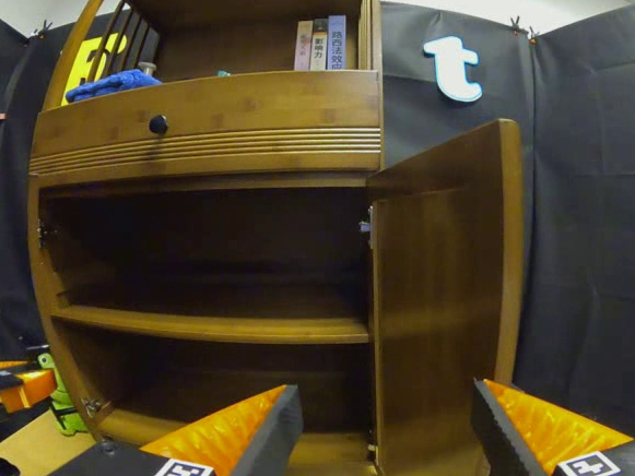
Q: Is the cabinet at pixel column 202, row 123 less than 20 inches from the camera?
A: Yes
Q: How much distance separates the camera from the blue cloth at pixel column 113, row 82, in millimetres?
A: Approx. 457 millimetres
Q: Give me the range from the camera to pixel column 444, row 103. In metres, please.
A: Approx. 0.987 metres
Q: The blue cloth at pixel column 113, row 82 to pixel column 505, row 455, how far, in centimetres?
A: Approx. 66.5 centimetres
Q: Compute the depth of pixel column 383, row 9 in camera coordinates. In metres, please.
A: Approx. 0.975 metres
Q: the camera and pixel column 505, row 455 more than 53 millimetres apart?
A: Yes
